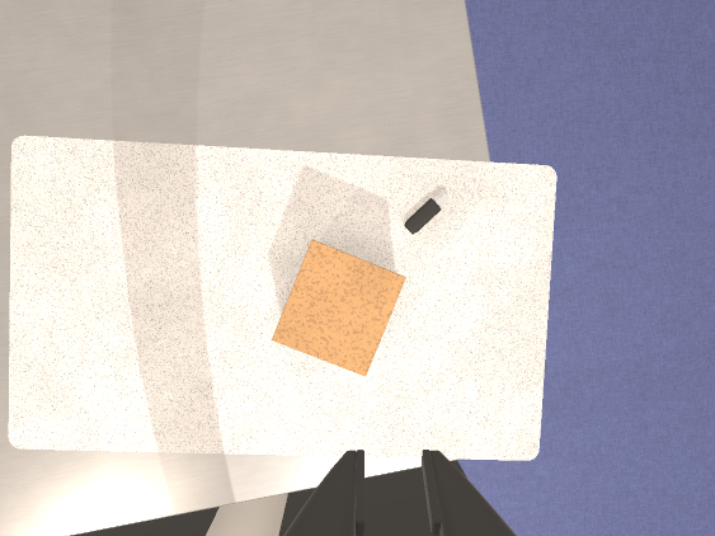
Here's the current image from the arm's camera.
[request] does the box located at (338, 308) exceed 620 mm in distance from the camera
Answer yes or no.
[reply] No.
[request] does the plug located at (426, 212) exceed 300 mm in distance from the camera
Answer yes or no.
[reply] Yes.
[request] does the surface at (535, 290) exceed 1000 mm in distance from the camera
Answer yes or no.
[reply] No.
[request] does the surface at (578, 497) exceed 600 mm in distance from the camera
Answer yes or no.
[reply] Yes.
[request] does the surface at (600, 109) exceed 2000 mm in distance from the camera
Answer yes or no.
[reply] No.
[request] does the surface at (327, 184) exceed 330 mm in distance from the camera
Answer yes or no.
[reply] Yes.
